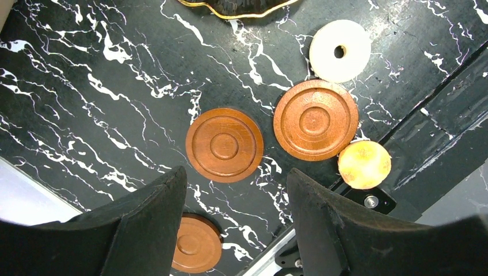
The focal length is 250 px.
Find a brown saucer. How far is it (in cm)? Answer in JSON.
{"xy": [316, 119], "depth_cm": 33.2}
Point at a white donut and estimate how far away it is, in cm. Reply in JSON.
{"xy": [343, 34], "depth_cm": 28.0}
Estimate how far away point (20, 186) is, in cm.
41.1
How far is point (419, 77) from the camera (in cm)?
31.0
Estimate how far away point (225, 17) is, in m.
0.276
